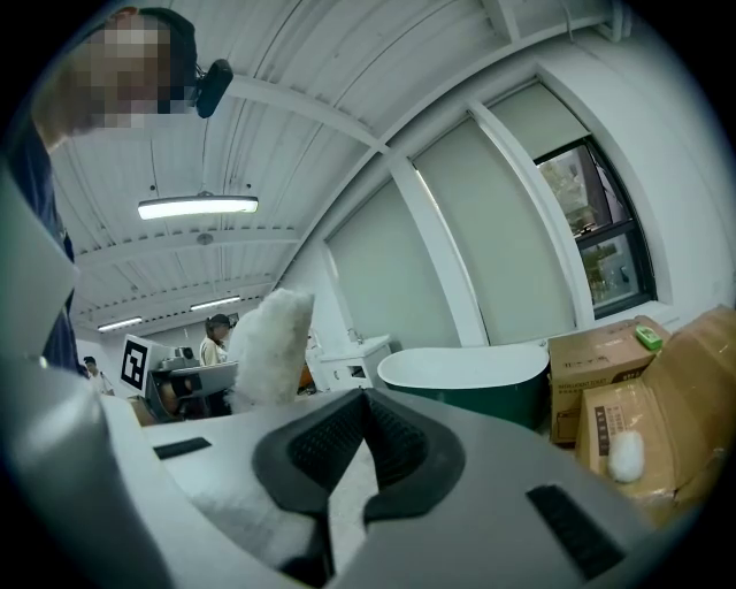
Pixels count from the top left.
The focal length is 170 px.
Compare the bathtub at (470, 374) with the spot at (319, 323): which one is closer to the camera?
The bathtub at (470, 374), it seems.
